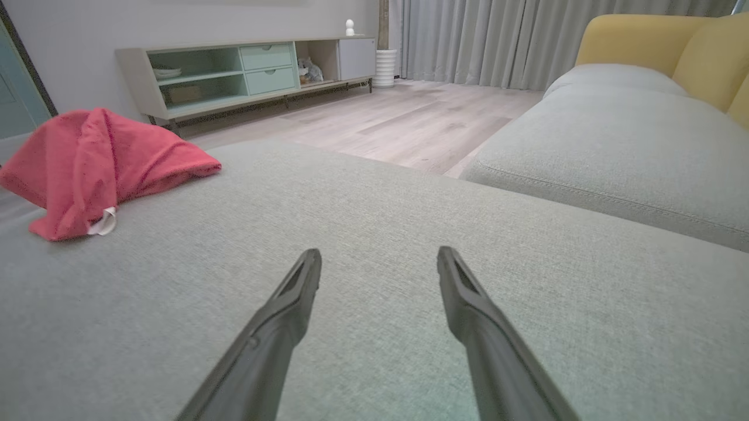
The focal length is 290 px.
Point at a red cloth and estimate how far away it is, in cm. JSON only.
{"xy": [97, 159], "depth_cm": 29.9}
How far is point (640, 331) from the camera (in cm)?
16.6
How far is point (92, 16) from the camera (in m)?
1.443
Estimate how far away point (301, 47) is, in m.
2.465
